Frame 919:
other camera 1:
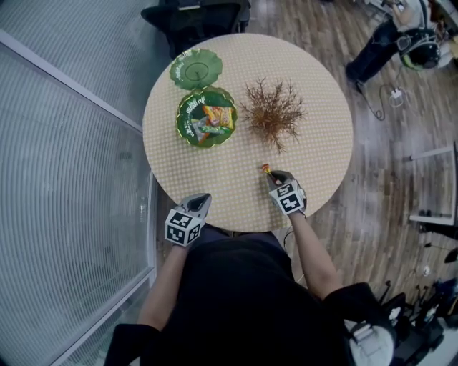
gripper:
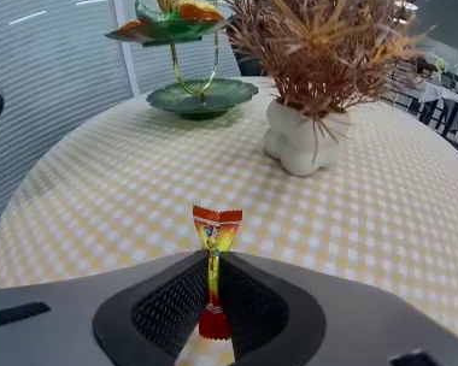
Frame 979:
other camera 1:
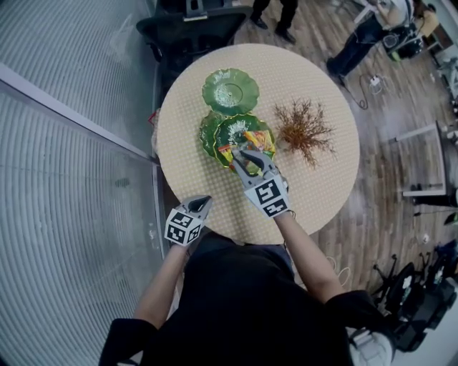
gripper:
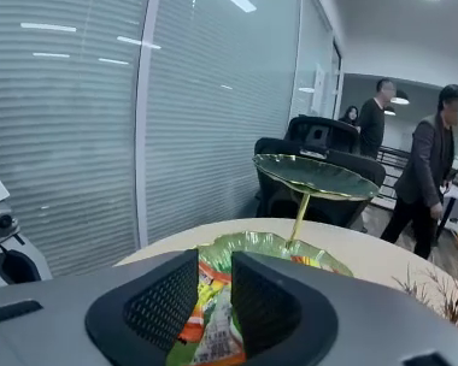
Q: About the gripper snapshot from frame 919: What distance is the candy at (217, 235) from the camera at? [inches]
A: Around 4.8in
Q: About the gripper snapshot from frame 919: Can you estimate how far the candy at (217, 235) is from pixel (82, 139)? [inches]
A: Around 15.6in
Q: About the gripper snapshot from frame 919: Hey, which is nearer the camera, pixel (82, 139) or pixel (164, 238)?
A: Pixel (164, 238)
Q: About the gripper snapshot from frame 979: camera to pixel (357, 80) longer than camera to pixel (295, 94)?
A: Yes
